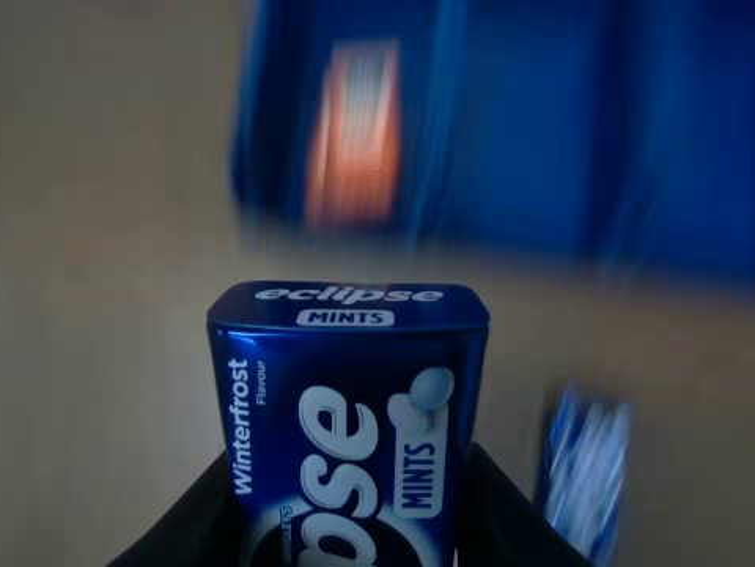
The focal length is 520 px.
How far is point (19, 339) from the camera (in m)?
0.33
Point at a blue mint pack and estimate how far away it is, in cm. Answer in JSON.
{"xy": [346, 361], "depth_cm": 6.4}
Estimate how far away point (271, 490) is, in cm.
7.0
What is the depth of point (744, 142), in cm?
29.9
